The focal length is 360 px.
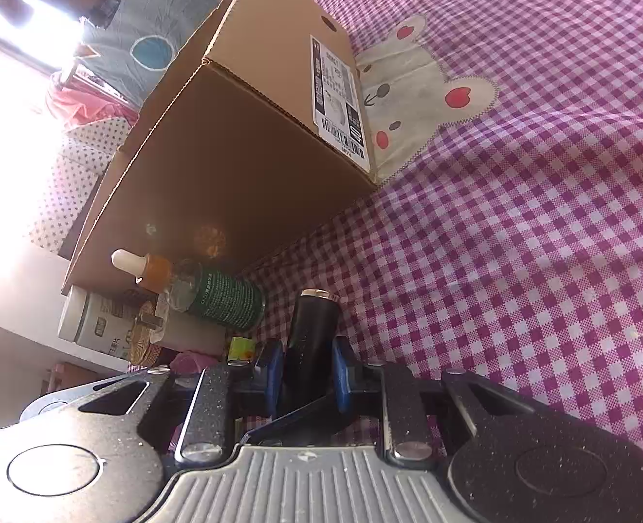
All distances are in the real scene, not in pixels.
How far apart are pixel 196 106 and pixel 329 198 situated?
86mm

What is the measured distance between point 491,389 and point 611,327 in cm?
5.3

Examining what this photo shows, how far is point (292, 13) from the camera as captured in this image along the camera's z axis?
0.683ft

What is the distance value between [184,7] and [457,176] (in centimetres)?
158.1

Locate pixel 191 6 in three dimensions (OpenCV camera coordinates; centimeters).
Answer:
(-53.5, -106.8, 117.7)

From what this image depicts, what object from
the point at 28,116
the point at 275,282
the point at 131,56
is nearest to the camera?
the point at 275,282

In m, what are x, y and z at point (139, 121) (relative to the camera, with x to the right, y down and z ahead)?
(-0.210, -0.164, 0.364)

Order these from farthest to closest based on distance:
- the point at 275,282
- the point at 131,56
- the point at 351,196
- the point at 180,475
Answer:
the point at 131,56 → the point at 275,282 → the point at 351,196 → the point at 180,475

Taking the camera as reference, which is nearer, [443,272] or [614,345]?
[614,345]

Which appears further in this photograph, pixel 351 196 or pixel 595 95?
pixel 351 196

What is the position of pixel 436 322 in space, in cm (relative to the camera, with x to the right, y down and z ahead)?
(4.5, 2.4, 13.6)

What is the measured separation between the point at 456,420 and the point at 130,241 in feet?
0.722

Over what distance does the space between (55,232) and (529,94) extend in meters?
1.232

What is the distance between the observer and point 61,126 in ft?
4.753

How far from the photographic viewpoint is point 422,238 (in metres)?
0.156

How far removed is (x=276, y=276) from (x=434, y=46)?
0.588 feet

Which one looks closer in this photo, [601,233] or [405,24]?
[601,233]

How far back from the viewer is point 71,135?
3.557ft

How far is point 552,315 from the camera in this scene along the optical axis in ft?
0.339

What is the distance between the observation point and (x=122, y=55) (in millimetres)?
1315

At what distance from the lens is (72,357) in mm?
830

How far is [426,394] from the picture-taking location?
0.084 m

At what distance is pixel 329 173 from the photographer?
0.177 m
